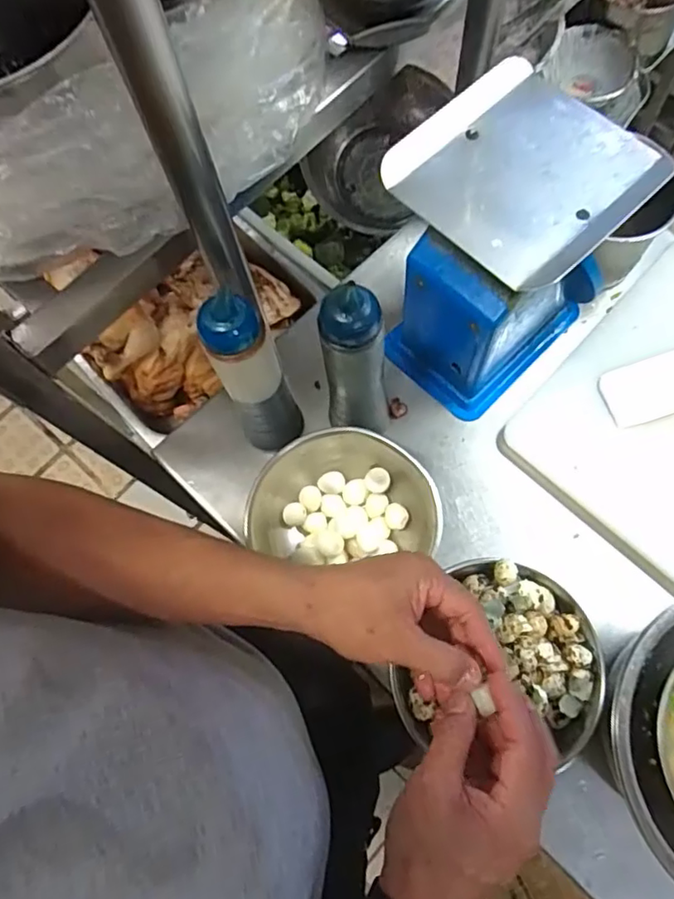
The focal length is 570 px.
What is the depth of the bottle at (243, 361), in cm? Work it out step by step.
Opposite edges: (215, 293), (286, 445)
Real span ≈ 15.0 cm
Span in pixels = √((286 − 215)² + (445 − 293)²) = 168 px
Distance from the camera = focal length × real span ÷ span in pixels = 570 × 15.0 ÷ 168 = 50.9 cm
